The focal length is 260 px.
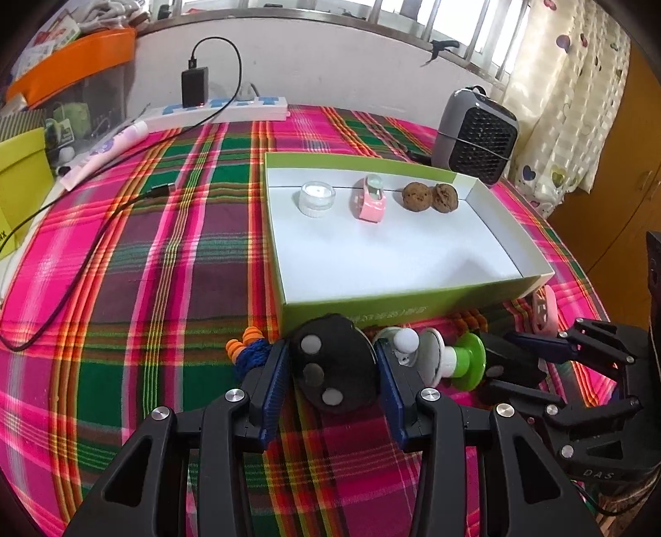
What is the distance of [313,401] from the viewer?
10.5cm

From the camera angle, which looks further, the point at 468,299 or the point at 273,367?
the point at 468,299

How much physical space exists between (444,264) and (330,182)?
12.3 centimetres

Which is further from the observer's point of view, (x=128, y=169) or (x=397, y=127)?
(x=397, y=127)

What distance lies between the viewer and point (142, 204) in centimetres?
17.9

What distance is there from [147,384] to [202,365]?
0.035m

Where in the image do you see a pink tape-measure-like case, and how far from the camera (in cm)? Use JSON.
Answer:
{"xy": [370, 200], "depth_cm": 19.6}

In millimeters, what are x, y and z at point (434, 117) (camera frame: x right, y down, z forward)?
(275, -407, 558)

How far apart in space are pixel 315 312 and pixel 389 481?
0.304 feet

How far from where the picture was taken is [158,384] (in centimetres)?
9.9

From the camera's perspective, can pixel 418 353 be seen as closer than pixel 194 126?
Yes

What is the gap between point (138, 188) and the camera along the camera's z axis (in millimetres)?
191

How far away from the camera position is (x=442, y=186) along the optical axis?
234 millimetres

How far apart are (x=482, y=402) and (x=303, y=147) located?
0.307 m

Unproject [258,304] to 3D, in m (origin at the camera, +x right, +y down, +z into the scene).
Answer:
(-0.041, 0.020, 0.141)

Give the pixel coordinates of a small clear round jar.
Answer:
(317, 198)

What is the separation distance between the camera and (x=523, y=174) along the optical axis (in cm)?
59.0

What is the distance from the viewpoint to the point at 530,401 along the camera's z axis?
0.092 meters

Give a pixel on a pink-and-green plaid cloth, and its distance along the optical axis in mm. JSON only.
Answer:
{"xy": [173, 256], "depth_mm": 151}

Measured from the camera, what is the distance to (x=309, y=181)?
0.219 meters
